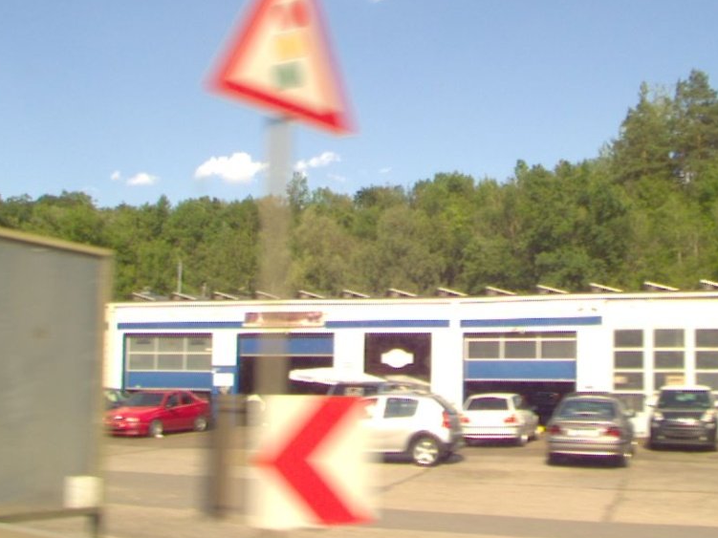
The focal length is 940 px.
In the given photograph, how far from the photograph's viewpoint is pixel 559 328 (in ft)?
96.0

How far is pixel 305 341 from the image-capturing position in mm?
32642

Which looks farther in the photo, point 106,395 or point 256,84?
point 106,395

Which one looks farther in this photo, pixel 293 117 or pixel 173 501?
pixel 173 501

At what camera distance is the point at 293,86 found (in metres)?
4.01

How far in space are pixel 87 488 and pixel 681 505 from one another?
1113cm

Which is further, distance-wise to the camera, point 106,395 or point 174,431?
point 174,431

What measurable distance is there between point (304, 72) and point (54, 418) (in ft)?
11.7

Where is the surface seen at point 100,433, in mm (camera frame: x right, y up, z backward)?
(-1865, -1151, -6847)

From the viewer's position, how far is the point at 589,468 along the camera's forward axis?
20.1 m

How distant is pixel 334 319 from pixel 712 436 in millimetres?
13575

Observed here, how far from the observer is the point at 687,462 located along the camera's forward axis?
833 inches

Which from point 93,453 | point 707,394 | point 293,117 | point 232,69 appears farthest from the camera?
point 707,394

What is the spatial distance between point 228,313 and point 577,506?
67.3ft

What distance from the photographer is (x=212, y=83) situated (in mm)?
3411

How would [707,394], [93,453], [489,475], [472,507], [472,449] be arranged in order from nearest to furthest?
1. [93,453]
2. [472,507]
3. [489,475]
4. [472,449]
5. [707,394]

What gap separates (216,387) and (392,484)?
17.0 m

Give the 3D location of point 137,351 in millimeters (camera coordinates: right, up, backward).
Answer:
(-8164, -2959, -35001)

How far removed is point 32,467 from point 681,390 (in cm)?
2114

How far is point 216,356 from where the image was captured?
1316 inches

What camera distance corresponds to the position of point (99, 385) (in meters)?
6.88

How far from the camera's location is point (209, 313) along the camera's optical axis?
111 ft

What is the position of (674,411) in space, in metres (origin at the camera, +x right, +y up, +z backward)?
(8.09, -3.50, -23.47)
